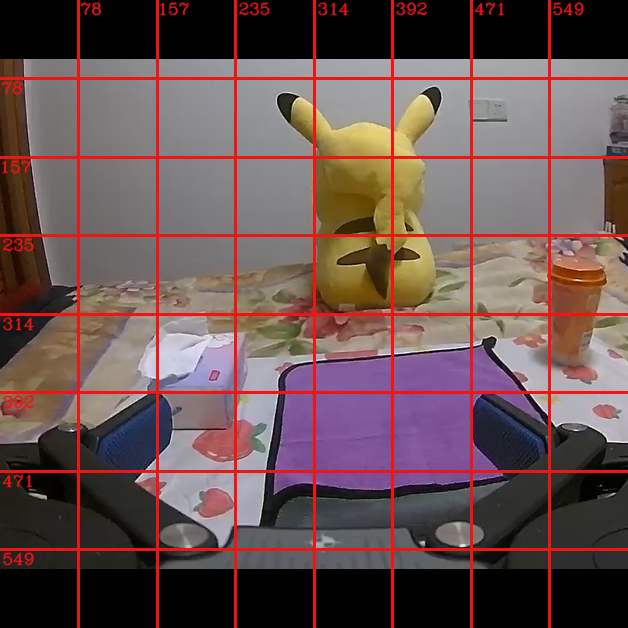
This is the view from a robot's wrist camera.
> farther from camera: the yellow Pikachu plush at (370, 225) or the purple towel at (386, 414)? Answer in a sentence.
The yellow Pikachu plush is further.
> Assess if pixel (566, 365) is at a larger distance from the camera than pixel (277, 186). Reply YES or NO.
NO
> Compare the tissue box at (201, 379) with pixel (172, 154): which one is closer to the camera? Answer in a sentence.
The tissue box at (201, 379) is the nearer one.
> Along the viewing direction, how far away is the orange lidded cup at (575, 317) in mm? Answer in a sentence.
The camera is 532 mm from the orange lidded cup at (575, 317).
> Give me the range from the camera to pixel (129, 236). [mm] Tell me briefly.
Looks like 1832 mm.
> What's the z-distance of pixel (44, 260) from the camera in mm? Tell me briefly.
Close to 1811 mm.
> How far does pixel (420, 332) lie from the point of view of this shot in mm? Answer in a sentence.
It's about 756 mm away.
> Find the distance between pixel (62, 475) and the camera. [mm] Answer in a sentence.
Pixel (62, 475) sits about 78 mm away.
